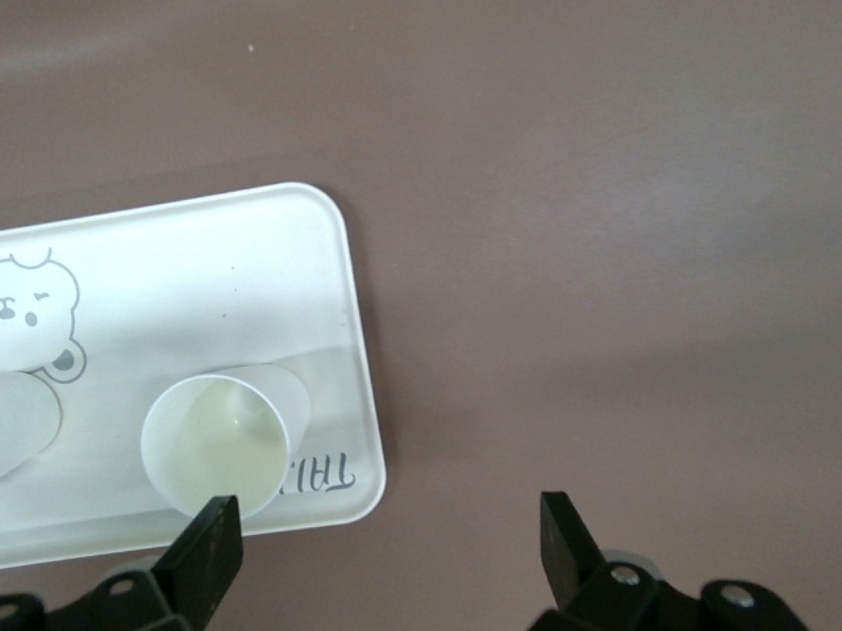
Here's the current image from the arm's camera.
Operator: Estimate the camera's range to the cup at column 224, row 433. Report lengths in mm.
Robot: 337
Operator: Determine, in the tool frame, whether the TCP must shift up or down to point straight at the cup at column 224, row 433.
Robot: down
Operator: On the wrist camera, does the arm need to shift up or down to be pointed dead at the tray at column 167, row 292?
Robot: up
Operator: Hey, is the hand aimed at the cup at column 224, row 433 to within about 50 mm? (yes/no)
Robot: no
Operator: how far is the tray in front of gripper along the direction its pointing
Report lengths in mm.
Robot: 177
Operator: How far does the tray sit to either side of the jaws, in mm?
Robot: left: 155
